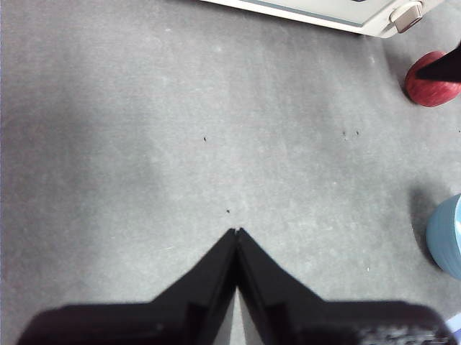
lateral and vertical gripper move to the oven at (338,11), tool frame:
right by 0.119 m and up by 0.115 m
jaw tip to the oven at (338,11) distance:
0.349 m
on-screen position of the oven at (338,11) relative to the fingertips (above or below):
above
